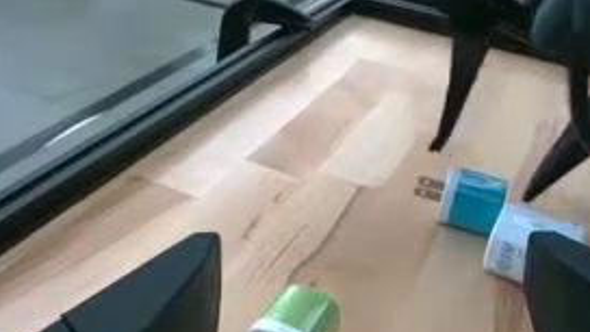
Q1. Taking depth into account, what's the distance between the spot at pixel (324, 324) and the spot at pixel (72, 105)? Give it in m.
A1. 2.085 m

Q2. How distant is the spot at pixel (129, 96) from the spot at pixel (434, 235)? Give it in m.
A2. Best guess: 2.051 m.

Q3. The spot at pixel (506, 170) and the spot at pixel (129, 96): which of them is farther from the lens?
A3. The spot at pixel (129, 96) is the farther one.

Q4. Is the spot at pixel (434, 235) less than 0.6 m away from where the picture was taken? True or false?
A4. true

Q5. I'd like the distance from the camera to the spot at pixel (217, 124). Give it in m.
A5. I'd say 0.480 m.

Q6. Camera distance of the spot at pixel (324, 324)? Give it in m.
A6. I'd estimate 0.289 m.

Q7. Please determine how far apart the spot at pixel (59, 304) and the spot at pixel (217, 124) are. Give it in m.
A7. Around 0.192 m.

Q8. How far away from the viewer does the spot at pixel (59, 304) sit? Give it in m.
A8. Maybe 0.318 m.

